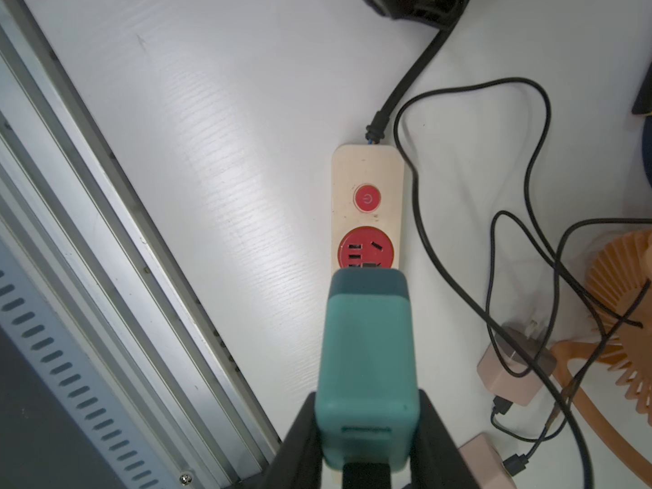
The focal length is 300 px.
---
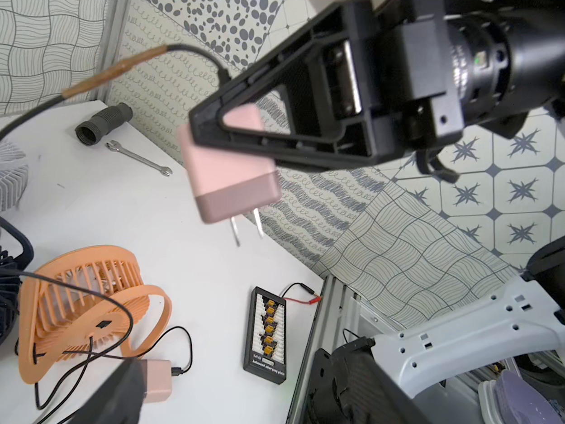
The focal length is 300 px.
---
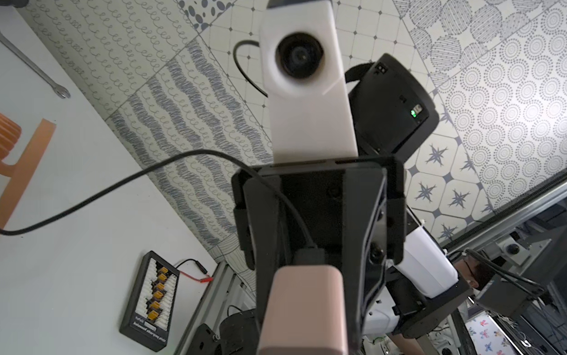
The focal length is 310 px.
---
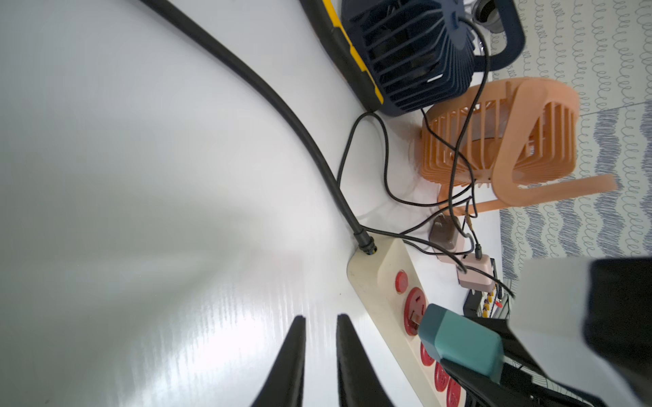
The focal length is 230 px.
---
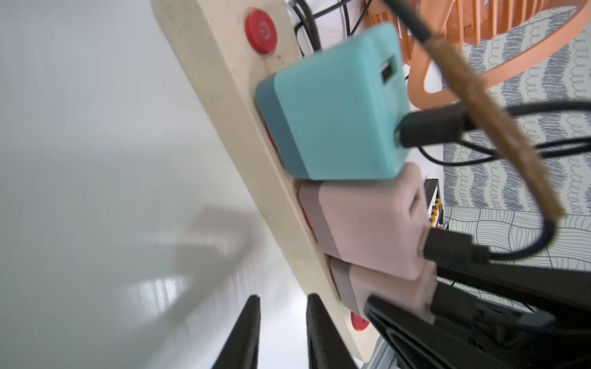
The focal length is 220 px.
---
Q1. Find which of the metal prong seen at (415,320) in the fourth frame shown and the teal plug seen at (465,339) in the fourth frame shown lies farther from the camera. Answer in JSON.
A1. {"result": "metal prong"}

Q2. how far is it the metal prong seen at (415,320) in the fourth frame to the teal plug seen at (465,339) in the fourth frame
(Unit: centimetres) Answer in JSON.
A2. {"result_cm": 4.2}

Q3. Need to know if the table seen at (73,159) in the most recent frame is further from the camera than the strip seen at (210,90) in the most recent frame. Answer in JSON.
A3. {"result": false}

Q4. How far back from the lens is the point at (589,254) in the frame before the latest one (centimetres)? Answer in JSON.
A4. {"result_cm": 48.7}

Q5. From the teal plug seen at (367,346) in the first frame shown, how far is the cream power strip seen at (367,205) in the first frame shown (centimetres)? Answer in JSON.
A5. {"result_cm": 12.3}

